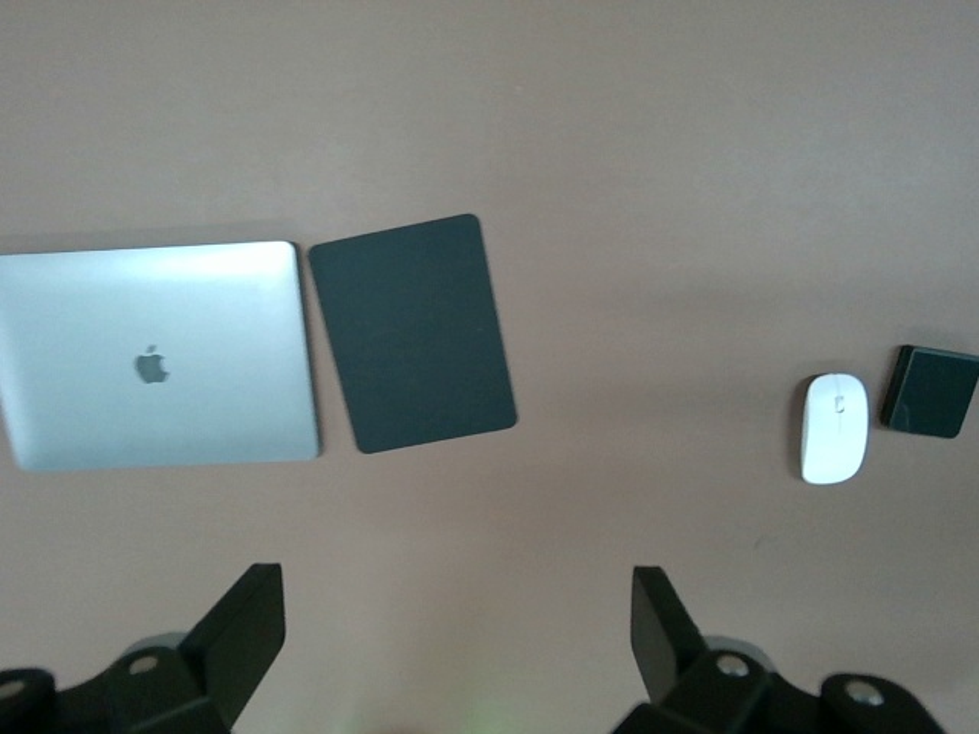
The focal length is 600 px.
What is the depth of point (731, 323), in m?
0.57
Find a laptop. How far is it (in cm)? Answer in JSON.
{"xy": [158, 355], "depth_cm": 56.1}
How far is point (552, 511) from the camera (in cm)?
60.8
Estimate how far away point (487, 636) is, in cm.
64.0
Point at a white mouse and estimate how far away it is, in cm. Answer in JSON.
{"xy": [837, 416], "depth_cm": 55.9}
